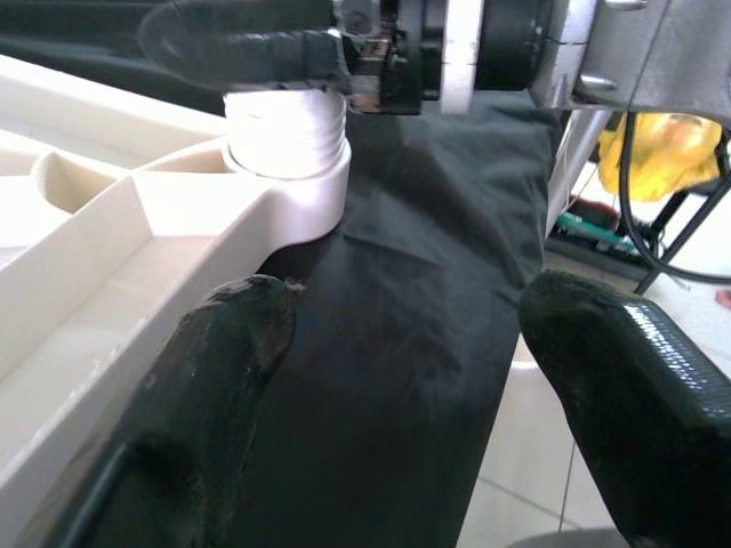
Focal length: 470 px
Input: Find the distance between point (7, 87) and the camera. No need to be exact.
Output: Approximately 26 centimeters.
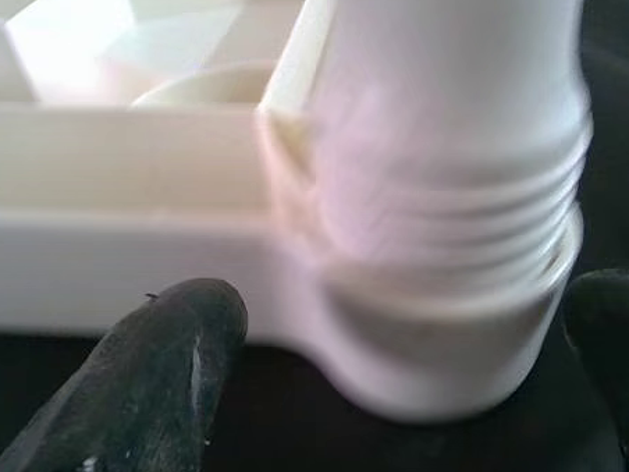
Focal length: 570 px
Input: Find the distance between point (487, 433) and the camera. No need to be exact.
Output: Approximately 11 centimeters.
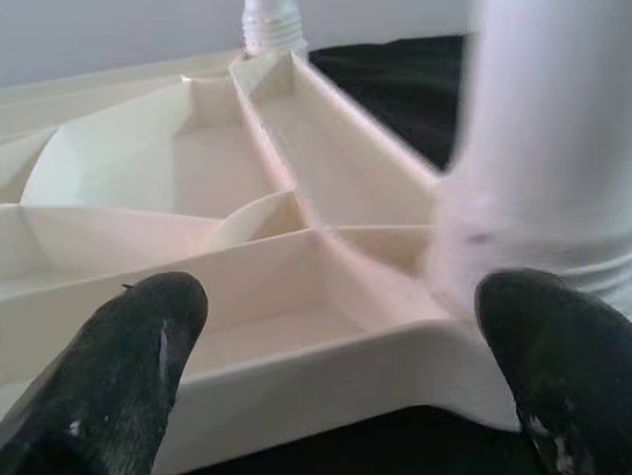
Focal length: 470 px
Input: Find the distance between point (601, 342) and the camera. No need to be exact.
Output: Approximately 7 centimeters.
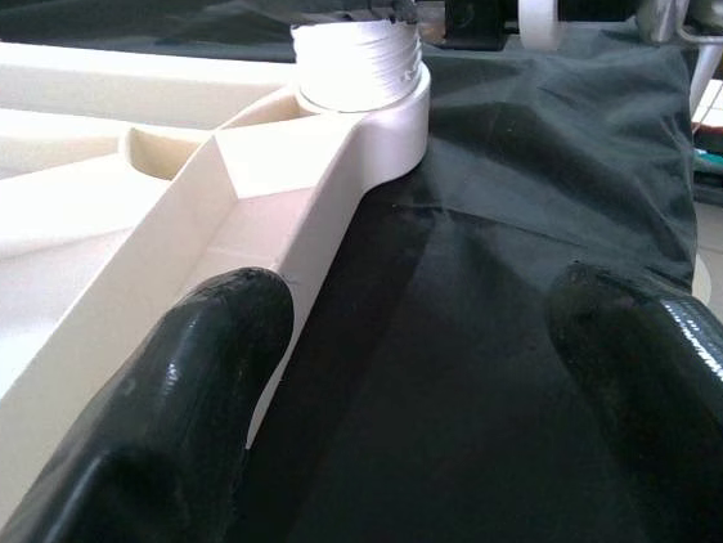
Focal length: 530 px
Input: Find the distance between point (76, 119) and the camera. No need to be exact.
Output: Approximately 21 centimeters.
